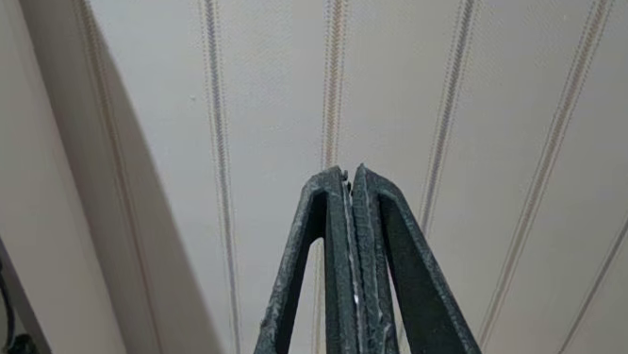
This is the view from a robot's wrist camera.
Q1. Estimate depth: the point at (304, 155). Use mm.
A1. 655 millimetres

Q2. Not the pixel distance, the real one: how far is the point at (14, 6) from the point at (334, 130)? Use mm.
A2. 320 millimetres

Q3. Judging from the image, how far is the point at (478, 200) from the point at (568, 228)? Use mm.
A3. 110 millimetres

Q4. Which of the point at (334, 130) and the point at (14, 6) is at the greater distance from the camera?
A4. The point at (334, 130)

